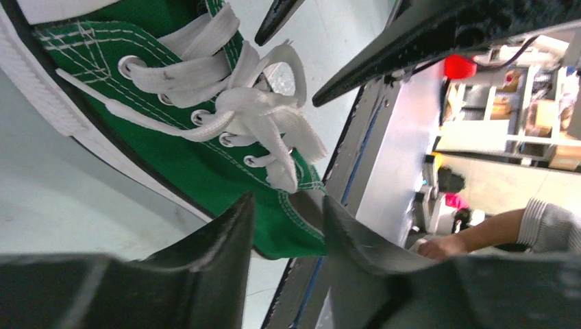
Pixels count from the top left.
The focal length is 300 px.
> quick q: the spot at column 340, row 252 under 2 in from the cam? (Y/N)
N
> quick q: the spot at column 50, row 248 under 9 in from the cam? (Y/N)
Y
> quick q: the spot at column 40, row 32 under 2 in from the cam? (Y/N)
N
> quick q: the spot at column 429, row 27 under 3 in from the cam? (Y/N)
N
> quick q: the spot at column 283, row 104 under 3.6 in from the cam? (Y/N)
N
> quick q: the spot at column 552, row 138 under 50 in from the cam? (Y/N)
N
